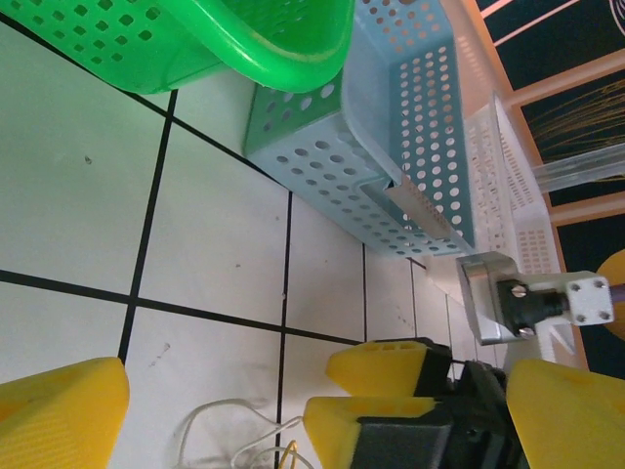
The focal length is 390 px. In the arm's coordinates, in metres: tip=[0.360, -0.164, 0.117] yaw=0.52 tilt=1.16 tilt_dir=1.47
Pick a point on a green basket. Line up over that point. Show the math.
Green basket: pixel (146, 46)
Spot straight below the gripper: (101, 382)
Offset right in the image ≈ -0.032 m (measured parallel to the ground, though from here the point appears right of the landing spot)
Offset up in the image ≈ 0.117 m
Image right, in the arm's axes = (cos(yaw), sin(yaw)) = (cos(0.52), sin(0.52)) = (0.868, 0.497)
Image up, in the arm's axes = (-sin(yaw), cos(yaw)) = (-0.497, 0.868)
Move = offset right · image right + offset up · image up = -0.032 · (0.868, 0.497) + 0.117 · (-0.497, 0.868) = (-0.086, 0.086) m
New position = tip + move = (0.360, -0.164) + (-0.086, 0.086) = (0.274, -0.078) m
Length of the move = √((-0.086)² + 0.086²) = 0.122 m
Already lined up (within 0.02 m)? 0.122 ≥ 0.02, so no
